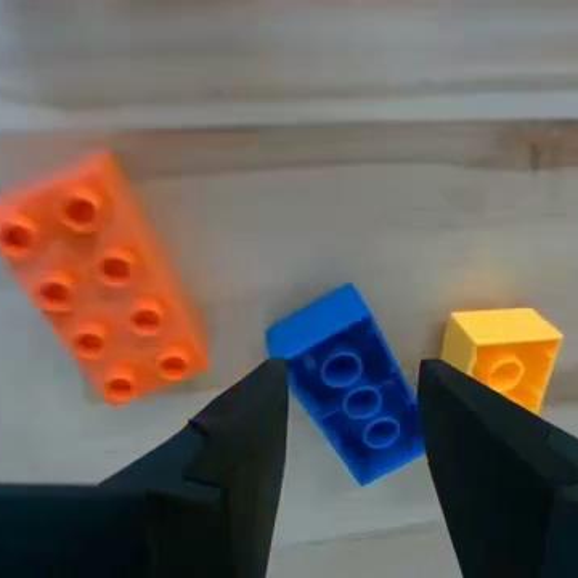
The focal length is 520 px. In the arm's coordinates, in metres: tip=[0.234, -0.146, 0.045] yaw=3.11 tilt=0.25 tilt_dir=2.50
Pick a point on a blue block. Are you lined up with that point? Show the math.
Blue block: at (349, 386)
Where the gripper would land: (304, 260)
Gap right in the picture ≈ 0.007 m
Gap up in the picture ≈ -0.026 m
Picture right, in the arm's axes = (cos(yaw), sin(yaw)) = (cos(3.11), sin(3.11)) = (-1.000, 0.032)
Picture up, in the arm's axes = (-sin(yaw), cos(yaw)) = (-0.032, -1.000)
Move = gap right · picture right + gap up · picture up = 0.007 · (-1.000, 0.032) + (-0.026) · (-0.032, -1.000) = (-0.006, 0.026) m
New position = tip + move = (0.234, -0.146) + (-0.006, 0.026) = (0.228, -0.120) m
Distance to move = √((-0.006)² + 0.026²) = 0.027 m
Lined up (within 0.02 m)? 0.027 ≥ 0.02, so no
